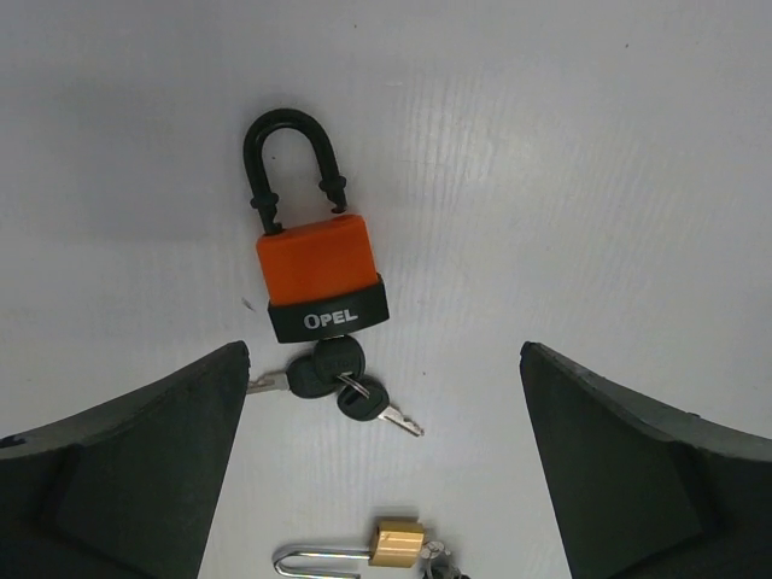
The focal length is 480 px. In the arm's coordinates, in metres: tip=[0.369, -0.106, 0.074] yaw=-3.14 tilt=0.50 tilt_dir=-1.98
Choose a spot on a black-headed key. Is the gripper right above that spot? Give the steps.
Black-headed key: pixel (328, 369)
Spot straight below the gripper: (365, 306)
Error right in the picture ≈ -0.015 m
Error up in the picture ≈ -0.033 m
Picture right, in the arm's axes = (cos(yaw), sin(yaw)) = (cos(-3.14), sin(-3.14)) = (-1.000, -0.002)
Picture up, in the arm's axes = (-sin(yaw), cos(yaw)) = (0.002, -1.000)
Move = error right × picture right + error up × picture up = -0.015 × (-1.000, -0.002) + (-0.033) × (0.002, -1.000) = (0.015, 0.033) m
Target = tip + move = (0.369, -0.106) + (0.015, 0.033) = (0.384, -0.073) m
Length of the move = √(0.015² + 0.033²) = 0.036 m
Lined up (within 0.02 m)? 0.036 ≥ 0.02, so no
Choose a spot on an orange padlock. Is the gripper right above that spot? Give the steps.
Orange padlock: pixel (320, 270)
Spot straight below the gripper: (365, 306)
Error right in the picture ≈ -0.016 m
Error up in the picture ≈ 0.014 m
Picture right, in the arm's axes = (cos(yaw), sin(yaw)) = (cos(-3.14), sin(-3.14)) = (-1.000, -0.002)
Picture up, in the arm's axes = (-sin(yaw), cos(yaw)) = (0.002, -1.000)
Move = error right × picture right + error up × picture up = -0.016 × (-1.000, -0.002) + 0.014 × (0.002, -1.000) = (0.016, -0.014) m
Target = tip + move = (0.369, -0.106) + (0.016, -0.014) = (0.385, -0.120) m
Length of the move = √(0.016² + (-0.014)²) = 0.021 m
Lined up (within 0.02 m)? 0.021 ≥ 0.02, so no
